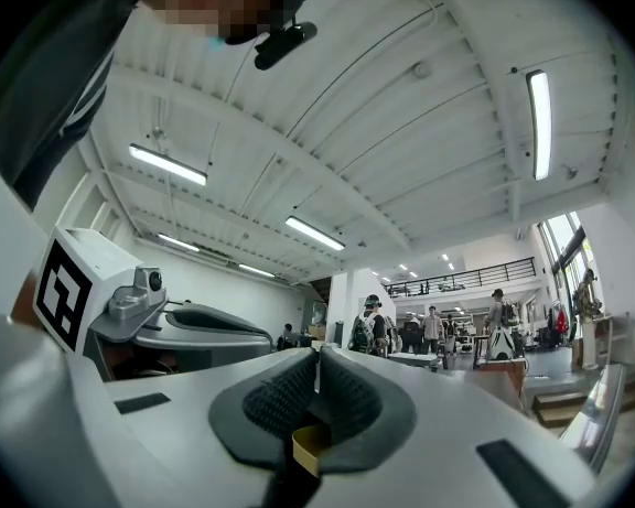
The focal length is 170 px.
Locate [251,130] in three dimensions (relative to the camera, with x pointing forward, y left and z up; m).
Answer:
(1.568, 0.726, 1.388)

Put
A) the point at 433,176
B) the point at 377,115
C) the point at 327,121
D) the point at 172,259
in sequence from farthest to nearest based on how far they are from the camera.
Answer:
the point at 172,259
the point at 433,176
the point at 327,121
the point at 377,115

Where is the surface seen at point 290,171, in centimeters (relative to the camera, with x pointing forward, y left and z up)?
(222.1, 37.9, 117.2)

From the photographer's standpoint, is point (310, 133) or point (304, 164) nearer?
point (310, 133)

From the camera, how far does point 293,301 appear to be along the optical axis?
5907mm

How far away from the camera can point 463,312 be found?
12.973ft

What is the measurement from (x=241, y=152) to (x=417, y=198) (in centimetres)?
260.5

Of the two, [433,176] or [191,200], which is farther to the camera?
[191,200]

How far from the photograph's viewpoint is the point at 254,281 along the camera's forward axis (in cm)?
558.2

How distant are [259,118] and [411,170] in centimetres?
193.3

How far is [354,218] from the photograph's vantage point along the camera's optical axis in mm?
2991

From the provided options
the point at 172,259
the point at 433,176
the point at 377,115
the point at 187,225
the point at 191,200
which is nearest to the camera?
the point at 377,115

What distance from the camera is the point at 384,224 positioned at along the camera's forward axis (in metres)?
2.700

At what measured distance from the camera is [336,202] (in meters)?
2.670

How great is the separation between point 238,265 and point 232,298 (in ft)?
3.772

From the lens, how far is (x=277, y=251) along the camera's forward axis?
481.8 cm

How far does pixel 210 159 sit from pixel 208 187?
0.720 meters

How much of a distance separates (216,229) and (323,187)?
3.271 metres

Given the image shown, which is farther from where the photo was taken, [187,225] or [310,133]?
[187,225]

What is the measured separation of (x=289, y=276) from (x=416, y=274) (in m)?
4.292

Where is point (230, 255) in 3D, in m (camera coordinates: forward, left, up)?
(5.097, 2.832, -0.017)

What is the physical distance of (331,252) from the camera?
445.4 cm

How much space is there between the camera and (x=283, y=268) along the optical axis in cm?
546.3
